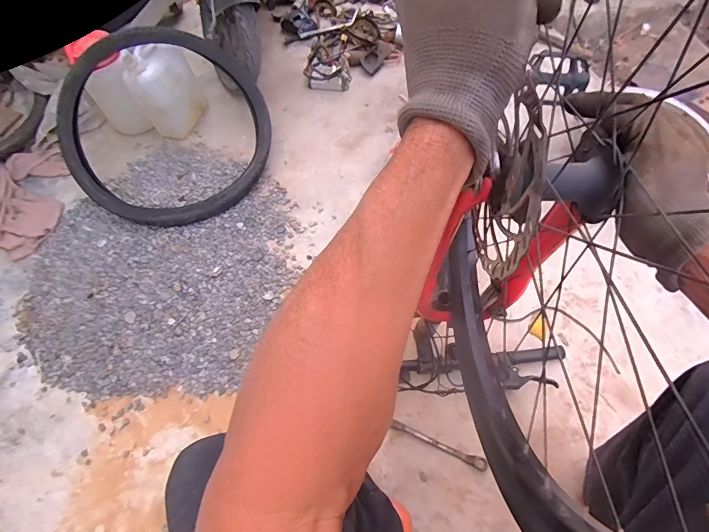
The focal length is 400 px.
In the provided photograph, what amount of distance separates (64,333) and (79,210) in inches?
15.58

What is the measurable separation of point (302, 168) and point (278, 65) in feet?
1.61

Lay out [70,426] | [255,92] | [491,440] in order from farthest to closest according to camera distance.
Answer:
[255,92], [70,426], [491,440]

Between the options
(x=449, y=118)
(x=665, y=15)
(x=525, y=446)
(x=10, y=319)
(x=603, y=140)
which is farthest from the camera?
(x=665, y=15)

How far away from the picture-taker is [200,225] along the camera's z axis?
3.662 ft

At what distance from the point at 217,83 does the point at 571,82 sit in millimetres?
1150

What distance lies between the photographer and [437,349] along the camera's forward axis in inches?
30.26

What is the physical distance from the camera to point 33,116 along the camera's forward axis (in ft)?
4.23

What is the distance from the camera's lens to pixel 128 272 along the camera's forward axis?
3.435 feet

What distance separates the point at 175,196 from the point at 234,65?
0.43m

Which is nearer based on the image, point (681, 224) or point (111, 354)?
point (681, 224)

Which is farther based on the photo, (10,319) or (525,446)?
(10,319)

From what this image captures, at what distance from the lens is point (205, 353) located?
94.9 cm

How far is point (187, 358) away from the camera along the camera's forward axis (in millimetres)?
943

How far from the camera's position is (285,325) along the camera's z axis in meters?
0.21

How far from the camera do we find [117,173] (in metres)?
1.24

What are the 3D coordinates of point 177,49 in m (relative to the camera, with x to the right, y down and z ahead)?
(-0.523, -0.639, 1.174)

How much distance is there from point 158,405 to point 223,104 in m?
0.98

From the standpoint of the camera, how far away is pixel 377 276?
8.08 inches

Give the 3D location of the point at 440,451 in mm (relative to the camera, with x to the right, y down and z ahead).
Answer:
(176, 382, 816)

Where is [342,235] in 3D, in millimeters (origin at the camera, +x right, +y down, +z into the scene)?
(-6, -16, 215)

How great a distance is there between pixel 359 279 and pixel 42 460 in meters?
1.02

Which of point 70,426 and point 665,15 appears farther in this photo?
point 665,15
